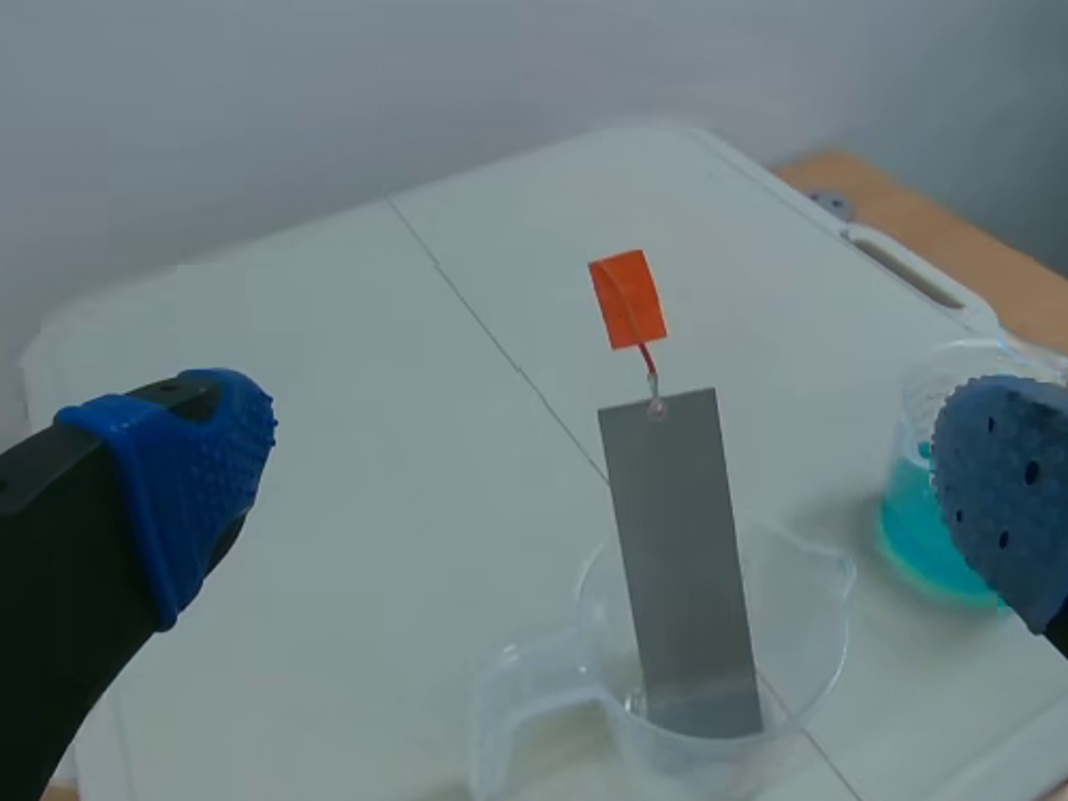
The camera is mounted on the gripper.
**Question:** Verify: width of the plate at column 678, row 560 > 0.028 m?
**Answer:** Yes

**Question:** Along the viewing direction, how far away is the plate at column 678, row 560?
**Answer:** Approx. 32.4 cm

